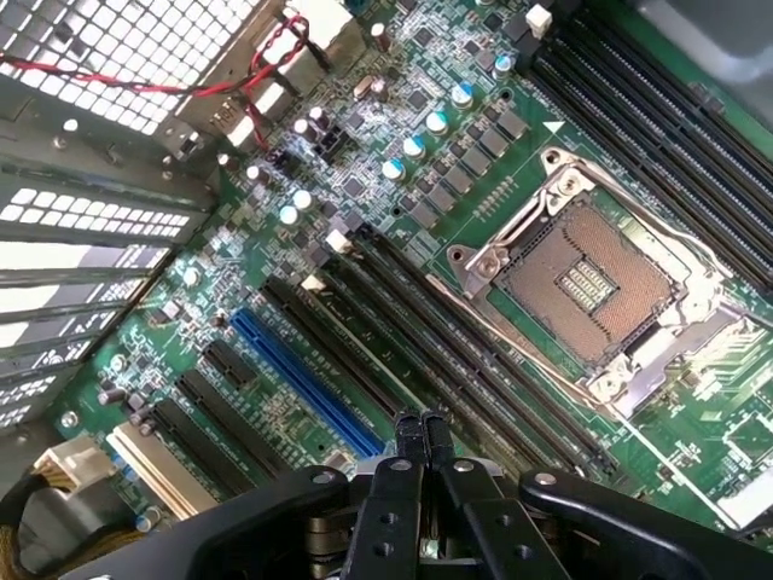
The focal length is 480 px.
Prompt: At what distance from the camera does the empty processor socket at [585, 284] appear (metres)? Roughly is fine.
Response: roughly 0.20 m

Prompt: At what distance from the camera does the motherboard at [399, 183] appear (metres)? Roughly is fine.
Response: roughly 0.21 m

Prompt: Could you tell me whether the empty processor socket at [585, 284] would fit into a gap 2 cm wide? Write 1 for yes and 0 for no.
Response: 0

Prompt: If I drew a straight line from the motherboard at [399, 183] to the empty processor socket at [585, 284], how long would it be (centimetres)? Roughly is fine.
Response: roughly 9 cm

